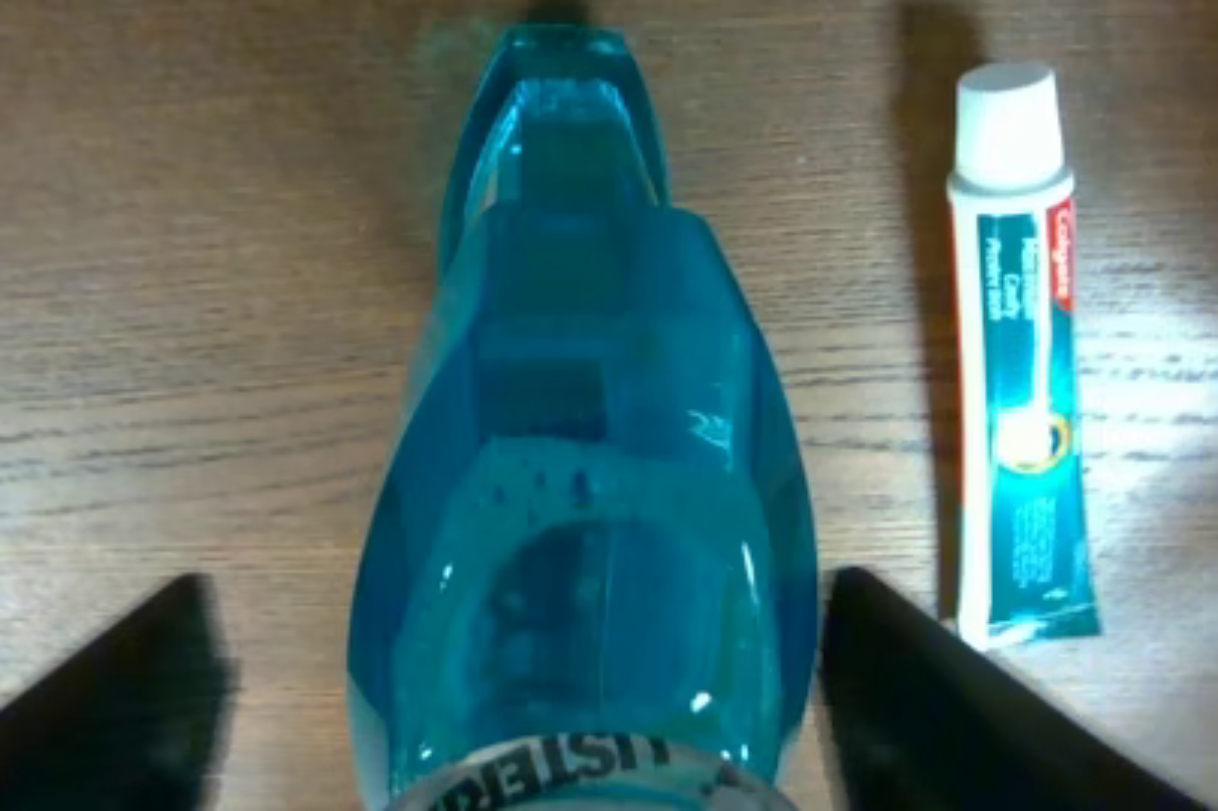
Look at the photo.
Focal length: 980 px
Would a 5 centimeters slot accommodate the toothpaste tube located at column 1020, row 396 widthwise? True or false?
True.
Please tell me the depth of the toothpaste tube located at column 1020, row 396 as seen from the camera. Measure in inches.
7.7 inches.
